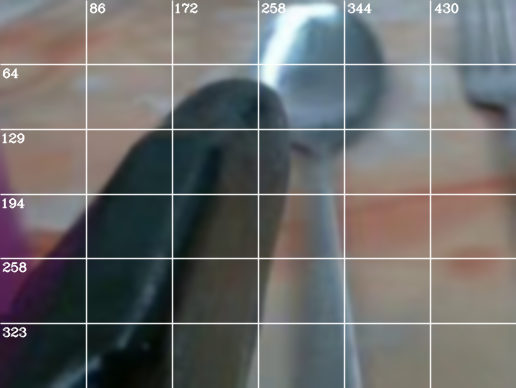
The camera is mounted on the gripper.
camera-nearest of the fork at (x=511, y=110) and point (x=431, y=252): Point (x=431, y=252).
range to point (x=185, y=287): 0.064 m.
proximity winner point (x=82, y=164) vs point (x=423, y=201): Point (x=423, y=201).
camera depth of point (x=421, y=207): 0.193 m.
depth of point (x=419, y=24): 0.268 m.
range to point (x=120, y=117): 0.256 m.
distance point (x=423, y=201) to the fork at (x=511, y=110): 0.048 m.
